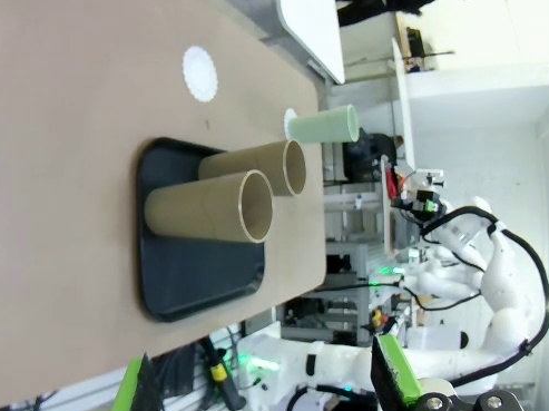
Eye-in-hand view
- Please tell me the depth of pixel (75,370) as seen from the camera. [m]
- Approx. 0.405 m.
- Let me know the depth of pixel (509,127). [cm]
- Approx. 417.7 cm.
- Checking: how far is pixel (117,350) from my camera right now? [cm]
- Approx. 46.7 cm.
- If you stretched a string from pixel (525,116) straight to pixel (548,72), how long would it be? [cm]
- Approx. 84.4 cm.
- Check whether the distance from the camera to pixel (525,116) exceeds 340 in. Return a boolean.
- False
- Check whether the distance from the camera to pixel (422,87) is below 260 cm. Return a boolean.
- False
